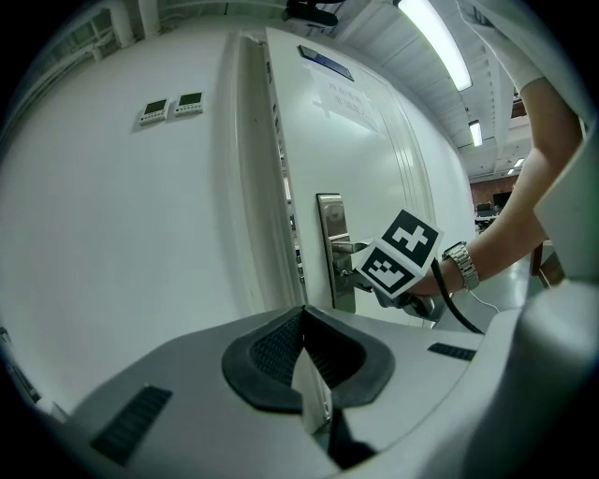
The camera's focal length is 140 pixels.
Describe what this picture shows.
A fisheye view over a gripper shows a white door slightly ajar in a white wall, with a person's arm wearing a metal watch reaching toward the door handle beside a black-and-white marker cube.
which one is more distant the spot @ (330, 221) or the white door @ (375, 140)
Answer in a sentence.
In terms of distance to the camera, between the spot @ (330, 221) and the white door @ (375, 140) the larger belongs to the white door.
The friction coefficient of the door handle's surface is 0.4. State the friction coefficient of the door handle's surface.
The friction coefficient of the door handle's surface is 0.4.
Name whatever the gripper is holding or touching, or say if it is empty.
Nothing visible
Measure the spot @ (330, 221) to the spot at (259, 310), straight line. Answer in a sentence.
The segment joining the spot @ (330, 221) and the spot at (259, 310) has a length of 0.270 metres.
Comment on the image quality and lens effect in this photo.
The photo has strong fisheye distortion with dark corners, and the scene is fairly clear under indoor lighting.
